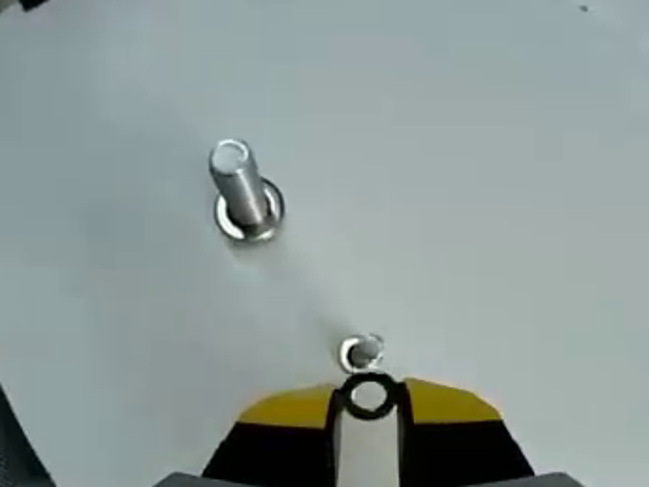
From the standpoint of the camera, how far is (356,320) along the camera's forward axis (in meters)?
0.201

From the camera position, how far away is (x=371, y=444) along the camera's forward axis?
0.587 ft

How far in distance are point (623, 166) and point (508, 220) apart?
0.122 meters

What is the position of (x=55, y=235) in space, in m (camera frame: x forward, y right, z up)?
(0.215, -0.175, 0.001)

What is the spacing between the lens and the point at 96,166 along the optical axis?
0.232m

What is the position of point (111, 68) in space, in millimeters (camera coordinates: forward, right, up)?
(263, -173, 134)

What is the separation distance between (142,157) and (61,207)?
67 millimetres

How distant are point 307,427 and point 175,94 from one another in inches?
9.55

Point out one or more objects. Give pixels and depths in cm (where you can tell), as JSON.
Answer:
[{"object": "thin threaded stud", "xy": [362, 354], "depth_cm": 19.2}, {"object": "small metal washer", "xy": [369, 397]}, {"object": "thicker stud", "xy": [236, 185], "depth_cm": 16.3}, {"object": "white table", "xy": [514, 96], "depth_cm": 25.1}]

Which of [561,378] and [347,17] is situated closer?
[561,378]

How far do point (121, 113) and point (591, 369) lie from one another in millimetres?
348

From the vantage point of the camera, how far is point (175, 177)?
0.228 m

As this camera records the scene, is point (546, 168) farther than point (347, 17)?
No

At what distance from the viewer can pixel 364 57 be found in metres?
0.261

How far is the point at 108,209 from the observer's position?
22.2cm

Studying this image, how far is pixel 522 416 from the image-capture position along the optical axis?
7.13 inches

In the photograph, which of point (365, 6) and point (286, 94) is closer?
point (286, 94)

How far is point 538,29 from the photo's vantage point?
0.281 m
